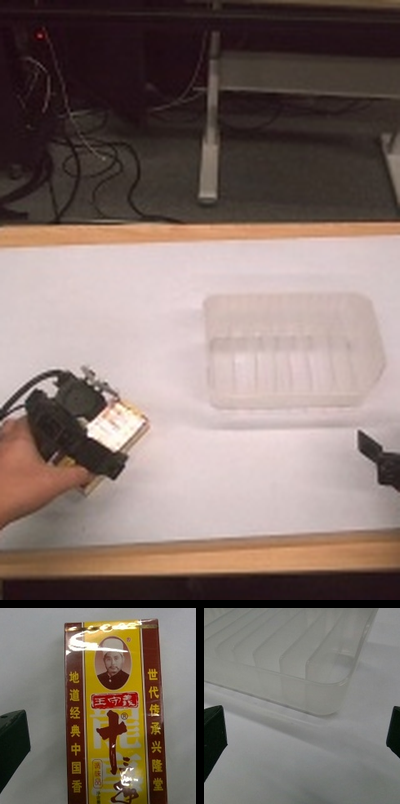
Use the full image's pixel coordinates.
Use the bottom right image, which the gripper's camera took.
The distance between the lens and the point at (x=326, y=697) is 16.1 cm.
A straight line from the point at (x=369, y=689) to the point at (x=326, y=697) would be 8.0 cm long.
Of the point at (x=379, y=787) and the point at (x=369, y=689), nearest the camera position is the point at (x=379, y=787).
